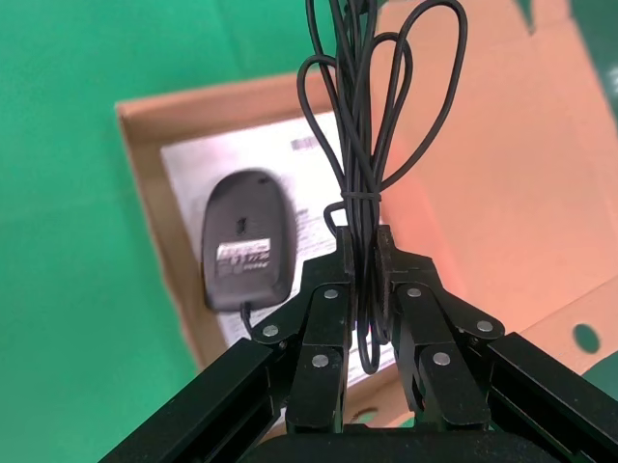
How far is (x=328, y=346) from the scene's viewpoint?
9.3 cm

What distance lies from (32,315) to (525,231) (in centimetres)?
34.6

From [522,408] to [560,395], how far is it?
12mm

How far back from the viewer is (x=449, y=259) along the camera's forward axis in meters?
0.30

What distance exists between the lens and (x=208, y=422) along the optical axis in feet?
0.25

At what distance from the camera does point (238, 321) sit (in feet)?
0.98

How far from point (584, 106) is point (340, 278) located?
362 mm

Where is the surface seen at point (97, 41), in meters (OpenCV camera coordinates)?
(-0.152, -0.137, 0.313)

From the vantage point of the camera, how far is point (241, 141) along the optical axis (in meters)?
0.33

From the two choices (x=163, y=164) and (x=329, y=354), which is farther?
(x=163, y=164)

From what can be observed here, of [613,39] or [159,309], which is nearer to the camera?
[159,309]

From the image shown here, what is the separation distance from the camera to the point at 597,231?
0.34 meters

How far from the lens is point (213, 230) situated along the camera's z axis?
10.76 inches

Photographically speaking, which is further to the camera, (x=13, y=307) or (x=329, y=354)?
(x=13, y=307)

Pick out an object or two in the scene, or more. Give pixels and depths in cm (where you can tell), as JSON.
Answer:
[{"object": "cord", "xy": [372, 125]}, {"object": "mouse", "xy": [247, 241], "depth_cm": 27.3}]

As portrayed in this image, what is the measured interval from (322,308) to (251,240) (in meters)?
0.17

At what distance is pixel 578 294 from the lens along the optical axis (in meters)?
0.32

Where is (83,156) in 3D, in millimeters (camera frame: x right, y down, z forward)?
(-150, -50, 292)
